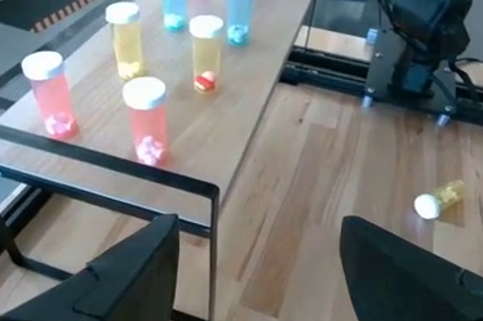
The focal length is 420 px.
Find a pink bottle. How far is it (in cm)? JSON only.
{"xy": [41, 65], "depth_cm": 28.0}
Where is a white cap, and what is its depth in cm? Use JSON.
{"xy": [145, 89], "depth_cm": 26.4}
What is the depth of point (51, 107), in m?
0.302
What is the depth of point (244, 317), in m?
0.375
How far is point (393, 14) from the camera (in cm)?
55.4
